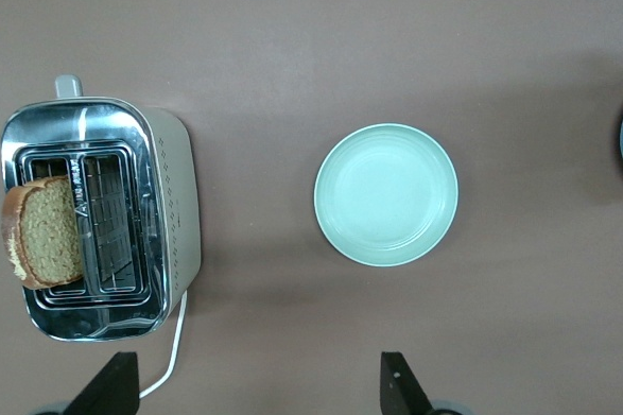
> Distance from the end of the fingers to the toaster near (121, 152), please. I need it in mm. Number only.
300
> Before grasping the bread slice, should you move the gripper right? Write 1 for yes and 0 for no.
0
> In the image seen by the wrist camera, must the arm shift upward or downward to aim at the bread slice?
up
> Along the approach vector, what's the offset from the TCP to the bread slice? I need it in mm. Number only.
223
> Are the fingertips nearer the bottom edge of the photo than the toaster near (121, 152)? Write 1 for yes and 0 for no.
1
